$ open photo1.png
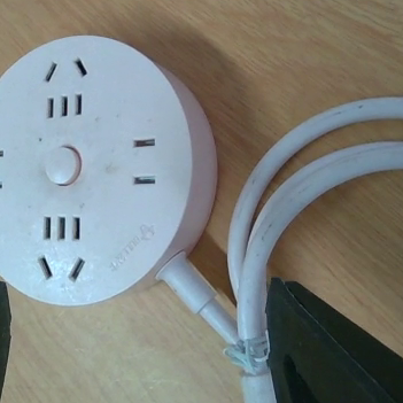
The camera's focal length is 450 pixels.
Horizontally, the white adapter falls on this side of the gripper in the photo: left
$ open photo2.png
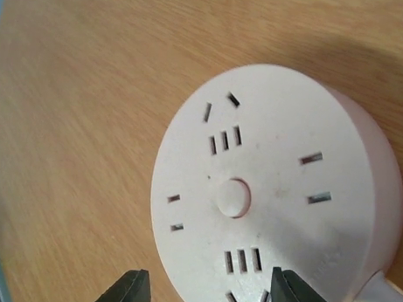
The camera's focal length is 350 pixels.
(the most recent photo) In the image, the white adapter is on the right.
